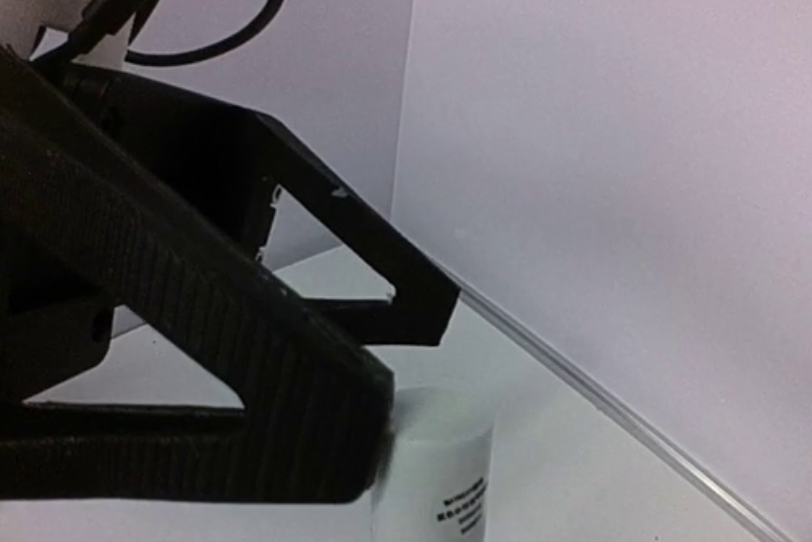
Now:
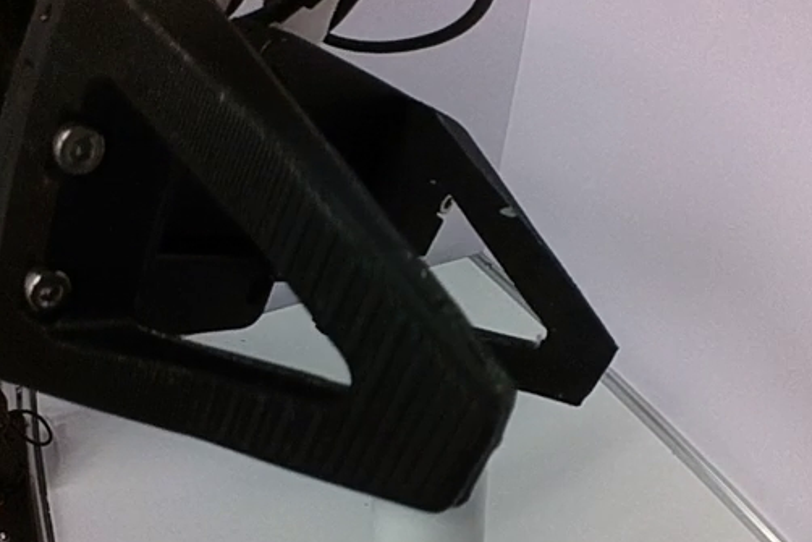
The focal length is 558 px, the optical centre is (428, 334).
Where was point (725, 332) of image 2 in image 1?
[637, 283]
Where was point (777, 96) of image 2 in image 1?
[670, 42]
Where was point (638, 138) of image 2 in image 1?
[532, 96]
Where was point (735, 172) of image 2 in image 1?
[633, 122]
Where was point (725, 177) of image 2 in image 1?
[623, 127]
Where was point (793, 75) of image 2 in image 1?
[686, 20]
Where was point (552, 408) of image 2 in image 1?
[470, 375]
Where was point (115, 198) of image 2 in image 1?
moved
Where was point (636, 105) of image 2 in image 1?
[529, 64]
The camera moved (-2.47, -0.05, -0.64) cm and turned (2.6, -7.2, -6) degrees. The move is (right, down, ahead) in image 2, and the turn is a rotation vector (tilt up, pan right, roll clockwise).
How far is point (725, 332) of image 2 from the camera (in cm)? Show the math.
Same point in image 1: (637, 283)
Lens distortion: too large to triangulate
Depth ≈ 61.0 cm
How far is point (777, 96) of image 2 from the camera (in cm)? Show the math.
Same point in image 1: (670, 42)
Lens distortion: too large to triangulate
Depth ≈ 46.7 cm
